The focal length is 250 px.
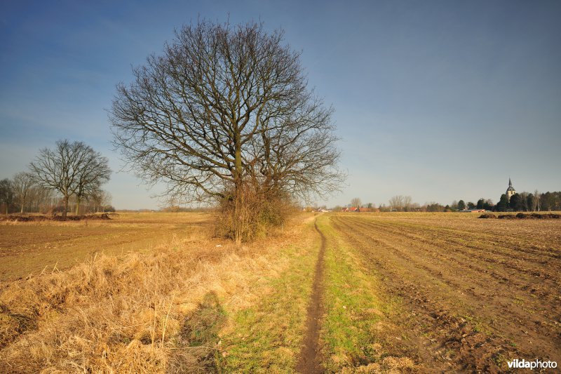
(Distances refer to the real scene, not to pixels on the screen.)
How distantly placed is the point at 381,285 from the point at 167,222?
42629 mm

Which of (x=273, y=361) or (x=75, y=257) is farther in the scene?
(x=75, y=257)

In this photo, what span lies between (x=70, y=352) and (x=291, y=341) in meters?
3.33

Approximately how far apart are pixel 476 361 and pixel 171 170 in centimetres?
1432

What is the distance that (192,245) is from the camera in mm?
13758

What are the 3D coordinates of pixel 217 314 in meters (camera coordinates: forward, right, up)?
(5.40, -1.37, -2.74)

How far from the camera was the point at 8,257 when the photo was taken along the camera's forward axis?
41.4 feet

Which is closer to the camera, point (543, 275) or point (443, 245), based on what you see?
point (543, 275)

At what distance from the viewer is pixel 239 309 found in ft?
19.1

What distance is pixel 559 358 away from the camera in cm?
380

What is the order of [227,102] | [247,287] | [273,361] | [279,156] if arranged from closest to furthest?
[273,361]
[247,287]
[227,102]
[279,156]

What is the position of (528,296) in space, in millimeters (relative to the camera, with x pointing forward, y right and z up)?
(6492, 6425, -2835)

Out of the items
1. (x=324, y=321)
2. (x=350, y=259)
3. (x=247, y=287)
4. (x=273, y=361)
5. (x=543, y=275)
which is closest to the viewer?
(x=273, y=361)

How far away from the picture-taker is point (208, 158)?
577 inches

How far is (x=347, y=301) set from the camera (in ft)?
21.0

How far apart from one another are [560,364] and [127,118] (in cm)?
1757

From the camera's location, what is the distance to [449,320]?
5277 mm

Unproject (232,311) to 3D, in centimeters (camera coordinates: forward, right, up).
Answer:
(563, -108, -281)

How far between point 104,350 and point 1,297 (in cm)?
498

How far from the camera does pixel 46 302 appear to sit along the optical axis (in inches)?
240

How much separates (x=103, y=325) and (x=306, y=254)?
996 cm

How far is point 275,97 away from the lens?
588 inches

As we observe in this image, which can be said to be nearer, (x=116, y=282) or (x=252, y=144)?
(x=116, y=282)
